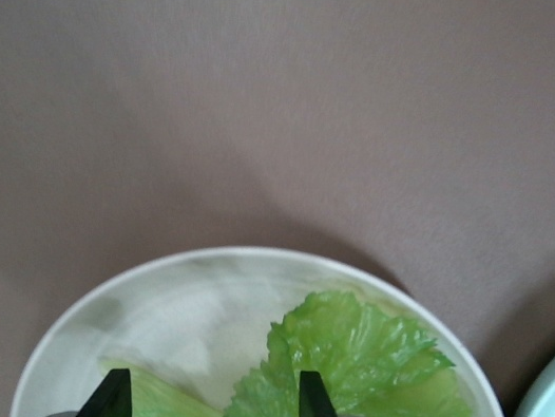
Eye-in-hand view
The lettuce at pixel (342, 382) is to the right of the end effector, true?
yes
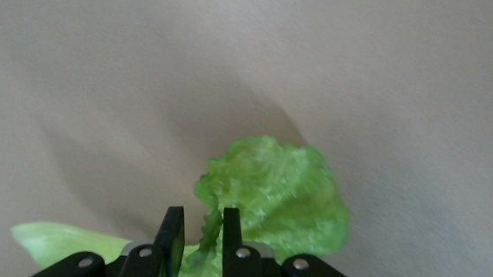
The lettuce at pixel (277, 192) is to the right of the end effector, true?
yes
